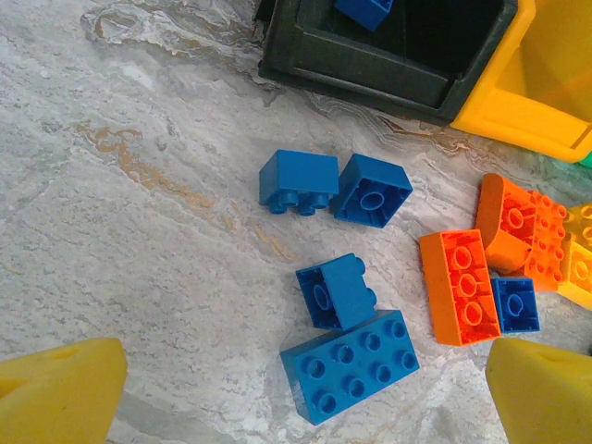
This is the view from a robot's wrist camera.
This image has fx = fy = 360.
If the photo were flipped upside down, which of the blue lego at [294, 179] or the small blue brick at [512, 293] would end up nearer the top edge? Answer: The small blue brick.
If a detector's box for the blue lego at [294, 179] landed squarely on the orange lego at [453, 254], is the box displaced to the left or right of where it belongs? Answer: Right.
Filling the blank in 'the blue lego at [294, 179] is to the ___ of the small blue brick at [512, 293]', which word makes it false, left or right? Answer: Right.
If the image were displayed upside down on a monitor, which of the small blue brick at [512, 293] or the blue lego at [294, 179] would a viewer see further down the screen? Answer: The blue lego.
